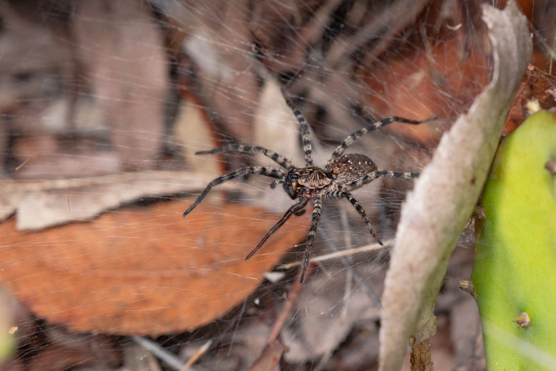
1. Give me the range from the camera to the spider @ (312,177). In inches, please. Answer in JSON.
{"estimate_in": 3.5}
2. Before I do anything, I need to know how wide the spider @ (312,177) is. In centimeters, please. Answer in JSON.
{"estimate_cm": 3.6}
